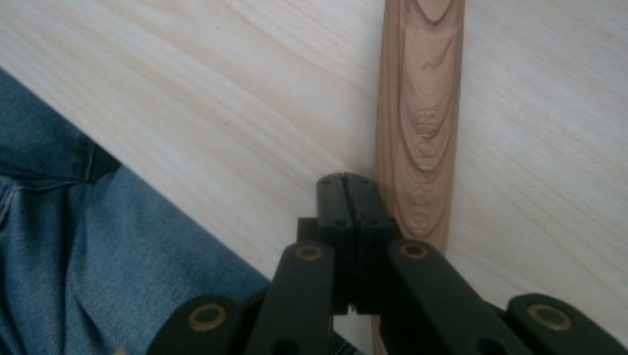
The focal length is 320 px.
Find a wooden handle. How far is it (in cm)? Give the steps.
Location: (421, 45)
Opposite edges: (377, 121), (456, 125)
Apparent size = √((456 − 377)² + (125 − 121)²) = 79 px
True size ≈ 2.4 cm
Distance = focal length × true size ÷ apparent size = 320 × 2.4 ÷ 79 = 9.7 cm
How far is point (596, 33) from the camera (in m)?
0.101
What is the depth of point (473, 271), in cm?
11.7
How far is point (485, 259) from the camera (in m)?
0.115
